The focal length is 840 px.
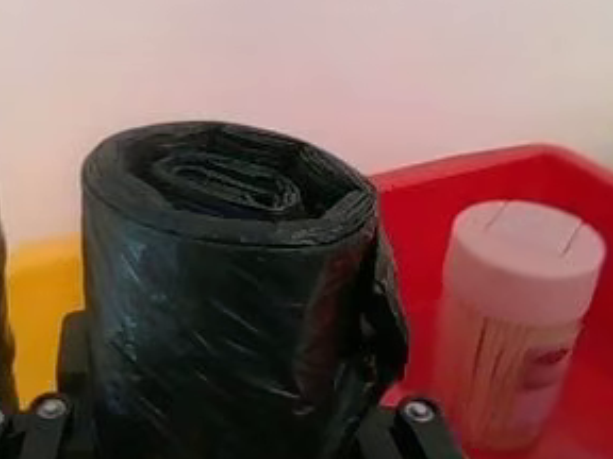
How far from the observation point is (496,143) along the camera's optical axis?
1.574 ft

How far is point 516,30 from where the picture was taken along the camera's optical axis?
45.6cm

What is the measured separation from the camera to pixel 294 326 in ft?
0.410

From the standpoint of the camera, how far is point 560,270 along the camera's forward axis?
11.35 inches

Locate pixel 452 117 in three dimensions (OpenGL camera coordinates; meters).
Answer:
(0.074, 0.058, -0.455)

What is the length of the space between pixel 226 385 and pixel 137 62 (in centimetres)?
24.0

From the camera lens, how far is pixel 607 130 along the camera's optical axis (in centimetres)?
53.0

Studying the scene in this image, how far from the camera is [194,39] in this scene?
35.4 centimetres

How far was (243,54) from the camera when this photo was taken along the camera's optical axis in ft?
1.217

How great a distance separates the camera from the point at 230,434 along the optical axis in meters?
0.134

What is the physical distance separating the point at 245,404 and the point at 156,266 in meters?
0.027

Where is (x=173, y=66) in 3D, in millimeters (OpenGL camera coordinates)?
(-57, 69, -354)

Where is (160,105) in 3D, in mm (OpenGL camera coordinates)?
(-63, 53, -358)

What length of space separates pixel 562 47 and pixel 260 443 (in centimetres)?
39.6

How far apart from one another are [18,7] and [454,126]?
0.790ft

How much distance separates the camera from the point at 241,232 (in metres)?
0.119
